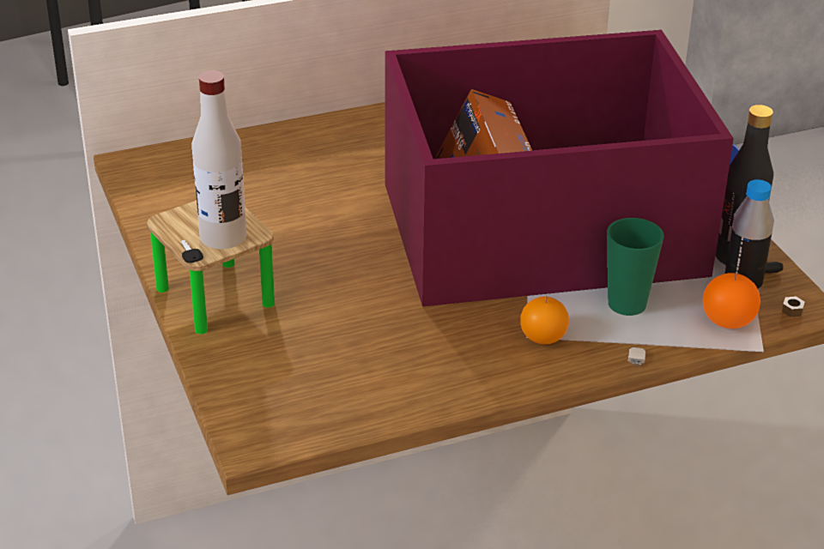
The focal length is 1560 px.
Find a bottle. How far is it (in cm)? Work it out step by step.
Pixel: (218, 169)
Endpoints: (193, 161), (241, 157)
Span in the image = √((241 − 193)² + (161 − 157)²) = 48 px
Physical span ≈ 5.8 cm
Depth = focal length × physical span / span in the image = 1560 × 5.8 / 48 = 188.5 cm
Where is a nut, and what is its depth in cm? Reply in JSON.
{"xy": [793, 306], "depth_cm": 204.1}
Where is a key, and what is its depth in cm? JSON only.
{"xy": [190, 254], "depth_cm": 195.0}
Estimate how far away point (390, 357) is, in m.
1.969
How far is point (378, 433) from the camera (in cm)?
185.4
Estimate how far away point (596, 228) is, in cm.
202.8
